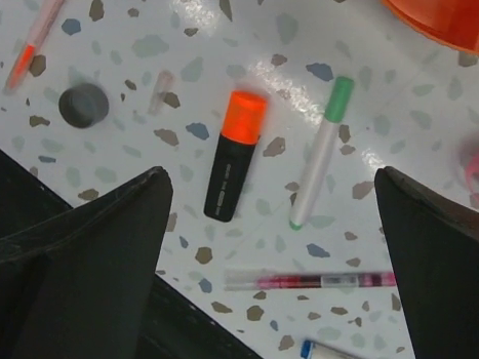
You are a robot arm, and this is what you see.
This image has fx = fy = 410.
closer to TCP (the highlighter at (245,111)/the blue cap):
The highlighter
